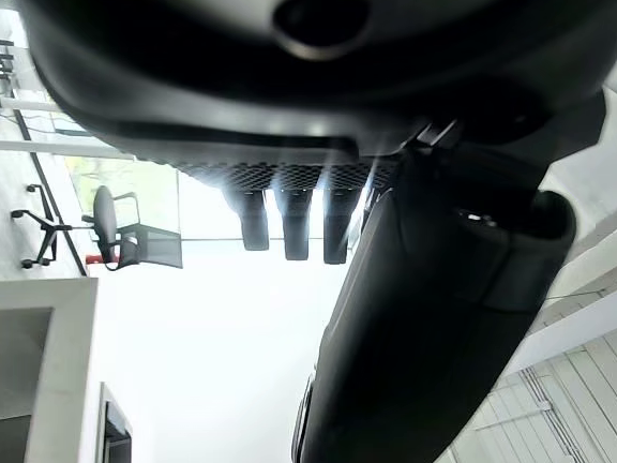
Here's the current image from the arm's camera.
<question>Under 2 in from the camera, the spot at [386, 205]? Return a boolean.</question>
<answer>false</answer>
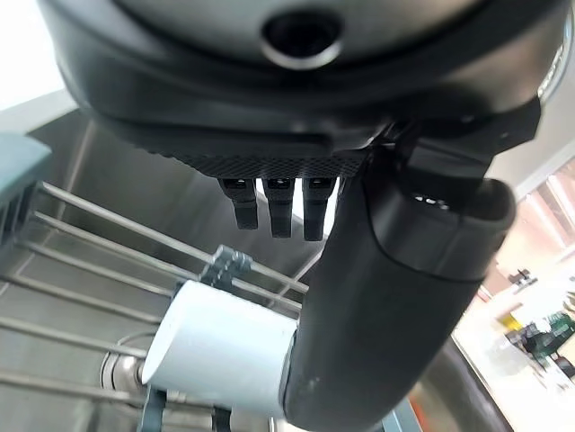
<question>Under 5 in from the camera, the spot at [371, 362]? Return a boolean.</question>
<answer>true</answer>
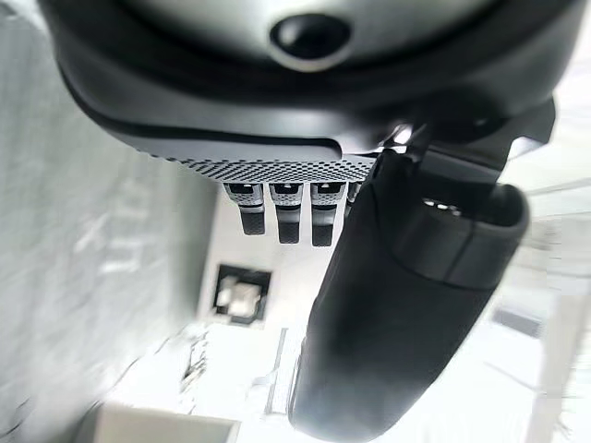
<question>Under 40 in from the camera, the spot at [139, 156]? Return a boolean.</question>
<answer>false</answer>
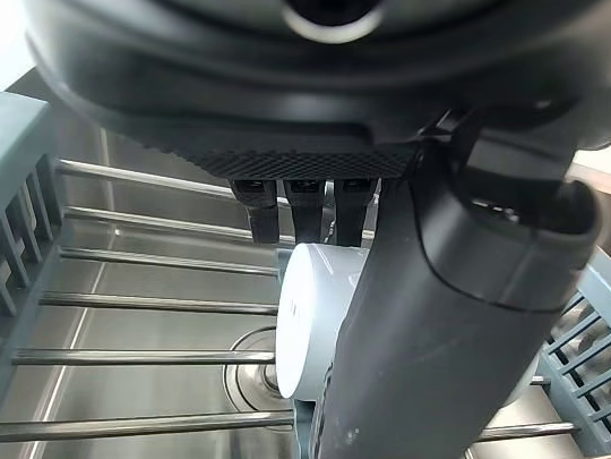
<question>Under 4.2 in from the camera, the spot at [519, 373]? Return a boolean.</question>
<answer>true</answer>
